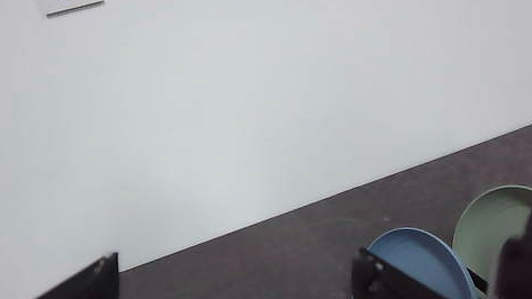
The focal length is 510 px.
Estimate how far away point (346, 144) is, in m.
1.008
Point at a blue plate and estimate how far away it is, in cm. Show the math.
Position in the image: (414, 251)
Endpoints: (384, 233), (475, 288)
Apparent size = sqrt((475 - 384)^2 + (288 - 233)^2) = 106 px
Actual size: about 12.8 cm
Distance from the camera = focal length * actual size / apparent size = 510 * 12.8 / 106 = 61.6 cm
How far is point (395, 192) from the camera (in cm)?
99.5
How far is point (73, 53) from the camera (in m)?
0.796
